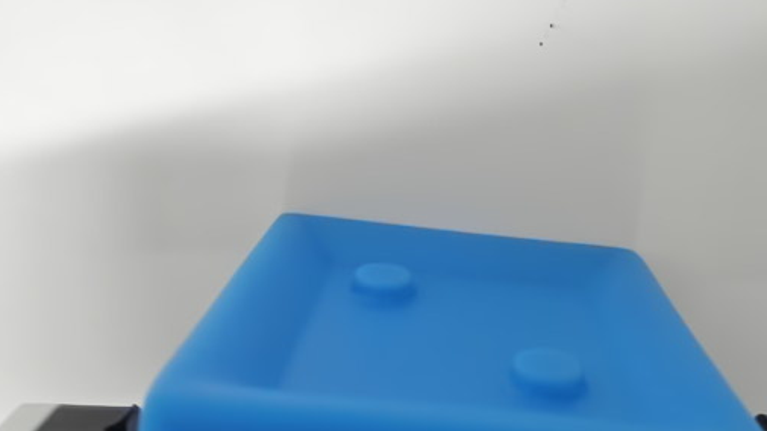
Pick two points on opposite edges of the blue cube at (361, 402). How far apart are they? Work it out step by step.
Real size ≈ 5.4 cm
Opposite edges: (147, 402), (738, 402)
Size in the image = 738 − 147 = 591 px
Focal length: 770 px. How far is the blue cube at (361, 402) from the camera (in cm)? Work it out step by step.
Distance from the camera = focal length × real size ÷ size in the image = 770 × 5.4 ÷ 591 = 7.0 cm
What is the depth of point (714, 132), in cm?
11.0
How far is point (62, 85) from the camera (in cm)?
10.8
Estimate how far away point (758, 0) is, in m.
0.104
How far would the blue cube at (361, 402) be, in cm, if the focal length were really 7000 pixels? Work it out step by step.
Distance from the camera = focal length × real size ÷ size in the image = 7000 × 5.4 ÷ 591 = 64.0 cm
